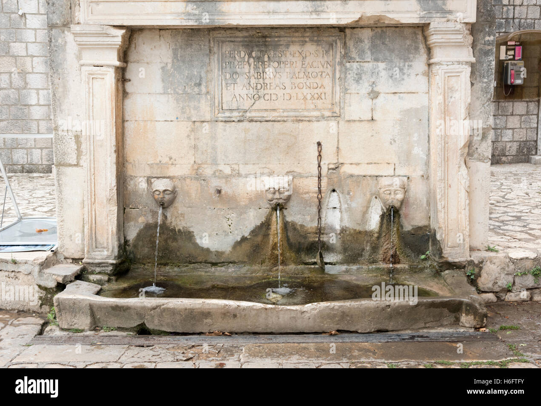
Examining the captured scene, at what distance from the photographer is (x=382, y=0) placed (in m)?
5.18

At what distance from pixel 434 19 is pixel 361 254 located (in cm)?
237

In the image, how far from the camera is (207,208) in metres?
5.78

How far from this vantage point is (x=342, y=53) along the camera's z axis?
5.56 metres

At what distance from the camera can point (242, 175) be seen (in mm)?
5722

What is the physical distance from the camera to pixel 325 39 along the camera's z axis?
5.56 metres

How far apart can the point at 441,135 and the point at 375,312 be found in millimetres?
1872

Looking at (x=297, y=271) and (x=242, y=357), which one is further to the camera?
(x=297, y=271)

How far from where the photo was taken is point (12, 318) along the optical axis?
514 centimetres

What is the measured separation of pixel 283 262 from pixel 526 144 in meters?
10.1

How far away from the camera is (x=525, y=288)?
5492 mm

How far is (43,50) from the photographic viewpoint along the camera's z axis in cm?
1223

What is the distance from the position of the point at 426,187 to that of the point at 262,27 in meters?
2.27

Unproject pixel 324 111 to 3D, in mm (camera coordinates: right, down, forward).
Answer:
(540, -910, 5630)

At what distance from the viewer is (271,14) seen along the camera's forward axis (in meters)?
5.20

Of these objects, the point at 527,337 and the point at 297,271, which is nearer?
the point at 527,337

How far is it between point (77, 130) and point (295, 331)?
9.24ft

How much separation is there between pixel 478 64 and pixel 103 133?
363cm

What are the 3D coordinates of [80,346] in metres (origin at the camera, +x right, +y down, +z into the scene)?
(-1.50, 1.13, 4.44)

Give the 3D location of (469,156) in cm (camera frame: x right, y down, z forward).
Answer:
(193, -45, 547)
